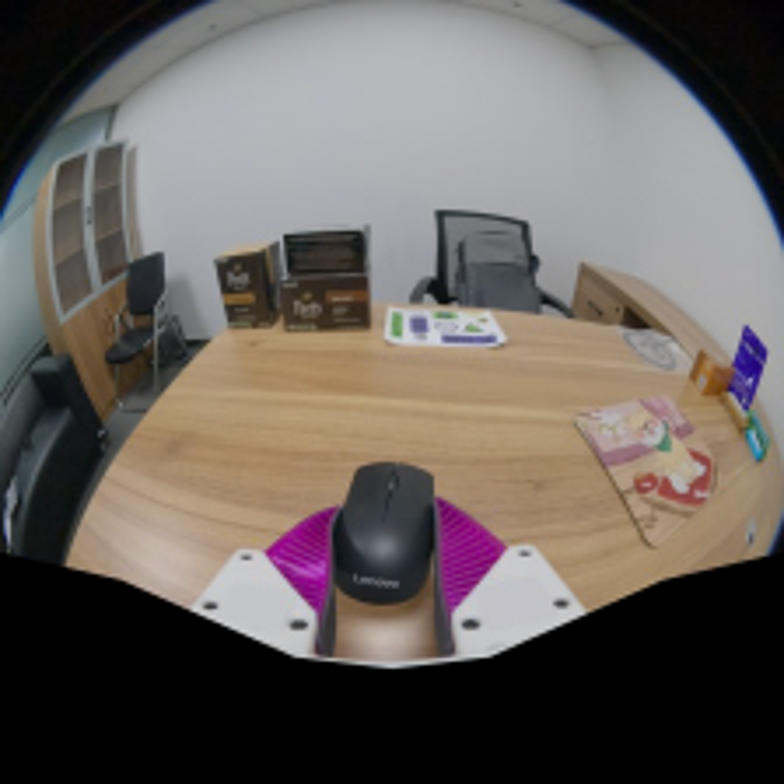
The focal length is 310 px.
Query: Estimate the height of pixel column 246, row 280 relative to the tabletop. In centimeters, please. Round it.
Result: 10cm.
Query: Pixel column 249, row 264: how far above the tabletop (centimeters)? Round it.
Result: 12cm.
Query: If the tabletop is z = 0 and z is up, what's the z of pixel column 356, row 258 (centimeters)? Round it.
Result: 12cm.
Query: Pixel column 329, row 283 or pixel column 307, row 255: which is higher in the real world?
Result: Pixel column 307, row 255.
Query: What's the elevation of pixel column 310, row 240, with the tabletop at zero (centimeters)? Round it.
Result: 15cm.
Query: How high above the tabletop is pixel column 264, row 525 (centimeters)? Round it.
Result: 0cm.
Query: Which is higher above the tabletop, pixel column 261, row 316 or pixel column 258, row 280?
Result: Pixel column 258, row 280.
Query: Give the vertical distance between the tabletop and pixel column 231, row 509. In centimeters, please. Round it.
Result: 0cm.
